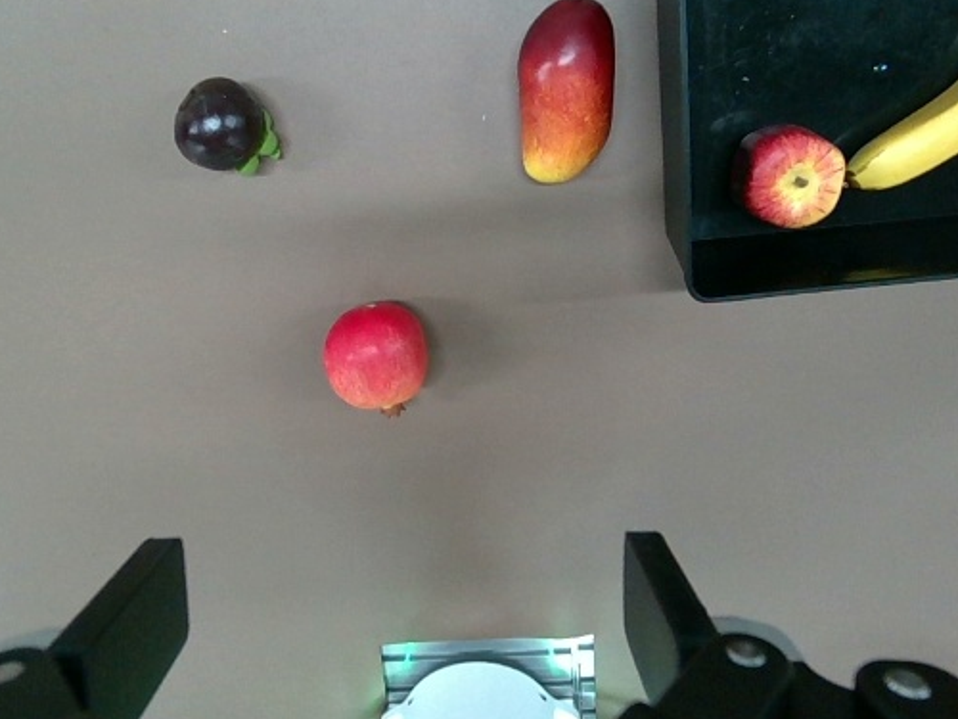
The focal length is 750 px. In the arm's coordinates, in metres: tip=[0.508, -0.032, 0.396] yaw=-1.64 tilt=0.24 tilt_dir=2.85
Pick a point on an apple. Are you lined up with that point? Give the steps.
Apple: pixel (788, 171)
Going straight down, the gripper lands at: (470, 180)
Offset right in the picture ~ 0.207 m
Offset up in the picture ~ 0.014 m
Picture right, in the arm's axes = (cos(yaw), sin(yaw)) = (cos(-1.64), sin(-1.64)) = (-0.069, -0.998)
Picture up, in the arm's axes = (-sin(yaw), cos(yaw)) = (0.998, -0.069)
Move = offset right * picture right + offset up * picture up = 0.207 * (-0.069, -0.998) + 0.014 * (0.998, -0.069) = (0.000, -0.208) m
Target = tip + move = (0.508, -0.032) + (0.000, -0.208) = (0.508, -0.240) m
Length of the move = sqrt(0.000**2 + (-0.208)**2) = 0.208 m
Lined up (within 0.02 m)? 0.208 >= 0.02, so no
